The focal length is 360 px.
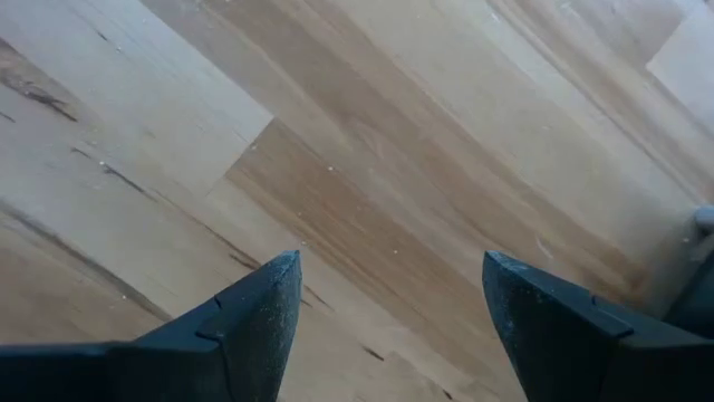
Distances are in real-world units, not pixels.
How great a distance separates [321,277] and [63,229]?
102 millimetres

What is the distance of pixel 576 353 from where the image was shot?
67 mm

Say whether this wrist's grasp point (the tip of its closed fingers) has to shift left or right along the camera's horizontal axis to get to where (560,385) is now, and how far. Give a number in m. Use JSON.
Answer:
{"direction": "right", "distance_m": 0.030}

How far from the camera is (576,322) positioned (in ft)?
0.220

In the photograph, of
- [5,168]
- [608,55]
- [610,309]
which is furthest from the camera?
[608,55]

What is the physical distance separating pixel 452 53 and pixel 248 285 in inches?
5.11

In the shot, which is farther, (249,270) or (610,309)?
(249,270)

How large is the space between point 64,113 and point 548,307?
17.4cm

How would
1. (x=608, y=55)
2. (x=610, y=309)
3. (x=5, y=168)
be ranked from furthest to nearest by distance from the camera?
(x=608, y=55) > (x=5, y=168) > (x=610, y=309)

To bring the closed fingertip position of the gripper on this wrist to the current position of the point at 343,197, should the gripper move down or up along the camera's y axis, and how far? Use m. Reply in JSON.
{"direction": "up", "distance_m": 0.021}

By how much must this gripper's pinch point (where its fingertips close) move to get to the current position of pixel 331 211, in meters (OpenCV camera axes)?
(-0.023, -0.015, 0.042)

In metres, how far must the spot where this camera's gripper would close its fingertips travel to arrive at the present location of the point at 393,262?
0.047

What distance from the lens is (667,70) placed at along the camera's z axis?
17.1 cm

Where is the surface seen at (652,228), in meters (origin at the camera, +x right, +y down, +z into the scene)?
(0.139, 0.012, 0.172)

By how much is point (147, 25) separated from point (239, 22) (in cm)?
3.5

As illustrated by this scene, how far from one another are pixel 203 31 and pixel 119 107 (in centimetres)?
4.4

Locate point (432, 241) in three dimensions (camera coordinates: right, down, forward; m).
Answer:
(0.031, 0.017, 0.157)

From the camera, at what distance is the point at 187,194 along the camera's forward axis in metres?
0.144

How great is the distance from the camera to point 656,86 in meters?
0.170

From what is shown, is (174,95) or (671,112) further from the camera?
(671,112)

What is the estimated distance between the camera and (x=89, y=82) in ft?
0.453

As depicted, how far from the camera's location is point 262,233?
148 mm

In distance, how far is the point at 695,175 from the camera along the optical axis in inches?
6.85

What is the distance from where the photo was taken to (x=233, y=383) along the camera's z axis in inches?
2.49

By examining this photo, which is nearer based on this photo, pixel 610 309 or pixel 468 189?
pixel 610 309

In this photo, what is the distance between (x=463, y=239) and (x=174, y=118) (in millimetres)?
130

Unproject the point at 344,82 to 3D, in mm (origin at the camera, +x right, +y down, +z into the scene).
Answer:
(-7, -50, 151)
